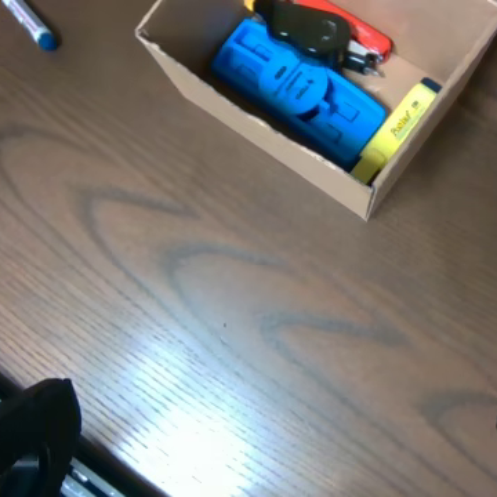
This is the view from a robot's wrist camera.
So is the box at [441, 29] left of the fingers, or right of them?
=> Going by the photo, right.
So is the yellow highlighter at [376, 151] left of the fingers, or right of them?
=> Going by the photo, right.
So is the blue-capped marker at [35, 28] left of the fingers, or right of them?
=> Going by the photo, left.
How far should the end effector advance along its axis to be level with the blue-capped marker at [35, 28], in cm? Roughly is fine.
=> 37 cm in the pointing direction.
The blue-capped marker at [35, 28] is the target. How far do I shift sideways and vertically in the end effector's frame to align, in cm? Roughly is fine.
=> The gripper should go 23 cm to the left and 8 cm up.
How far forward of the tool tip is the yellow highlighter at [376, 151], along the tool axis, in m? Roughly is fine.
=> 0.27 m more.
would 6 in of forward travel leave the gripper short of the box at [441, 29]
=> yes
